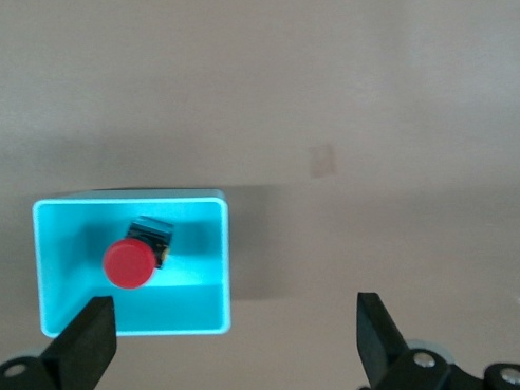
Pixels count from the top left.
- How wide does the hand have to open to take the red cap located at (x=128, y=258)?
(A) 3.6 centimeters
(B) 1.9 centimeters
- (A)
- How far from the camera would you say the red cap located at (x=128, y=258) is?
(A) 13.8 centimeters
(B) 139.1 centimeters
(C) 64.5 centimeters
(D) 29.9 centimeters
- (D)
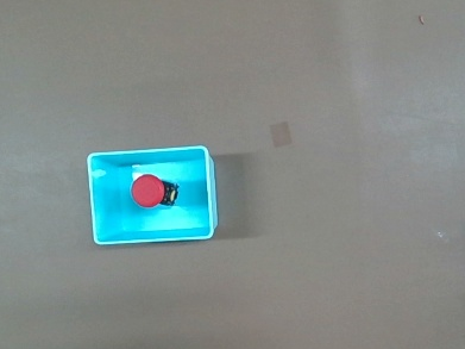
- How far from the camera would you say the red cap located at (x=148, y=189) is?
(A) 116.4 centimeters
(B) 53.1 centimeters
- (B)
